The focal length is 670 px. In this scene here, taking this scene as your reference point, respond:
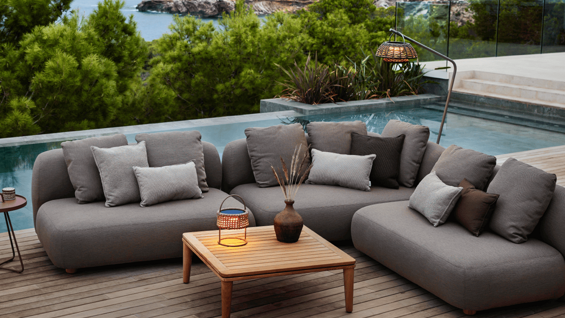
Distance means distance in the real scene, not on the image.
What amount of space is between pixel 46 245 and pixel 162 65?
27.2 feet

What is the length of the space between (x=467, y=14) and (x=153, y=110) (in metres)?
6.69

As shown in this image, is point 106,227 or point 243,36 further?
point 243,36

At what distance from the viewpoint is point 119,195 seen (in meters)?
4.24

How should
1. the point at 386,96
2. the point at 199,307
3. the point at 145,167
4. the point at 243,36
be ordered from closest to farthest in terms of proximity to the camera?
the point at 199,307 → the point at 145,167 → the point at 386,96 → the point at 243,36

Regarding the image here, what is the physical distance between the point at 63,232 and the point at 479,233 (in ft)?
7.89

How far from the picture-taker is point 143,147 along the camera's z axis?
449 cm

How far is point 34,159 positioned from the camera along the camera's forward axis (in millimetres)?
5465

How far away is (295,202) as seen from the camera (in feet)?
14.7

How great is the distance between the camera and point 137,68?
12091 millimetres

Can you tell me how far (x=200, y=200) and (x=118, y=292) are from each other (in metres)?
0.92

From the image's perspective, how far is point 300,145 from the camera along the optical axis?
195 inches

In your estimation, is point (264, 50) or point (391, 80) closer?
point (391, 80)

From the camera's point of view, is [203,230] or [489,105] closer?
[203,230]

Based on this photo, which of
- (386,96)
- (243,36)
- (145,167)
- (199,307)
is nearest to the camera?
(199,307)

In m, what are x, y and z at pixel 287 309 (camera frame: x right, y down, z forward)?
(0.02, 0.82, 3.63)

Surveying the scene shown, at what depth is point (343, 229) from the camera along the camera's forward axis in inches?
180

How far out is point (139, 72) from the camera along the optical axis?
12161 millimetres

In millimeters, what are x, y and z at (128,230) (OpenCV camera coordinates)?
(-937, 436, 3993)

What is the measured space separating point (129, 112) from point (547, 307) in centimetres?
933

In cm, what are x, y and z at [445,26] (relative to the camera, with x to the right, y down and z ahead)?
(324, -265, 1375)

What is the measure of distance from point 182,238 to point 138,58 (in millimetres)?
8501

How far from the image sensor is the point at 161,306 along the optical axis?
11.7 feet
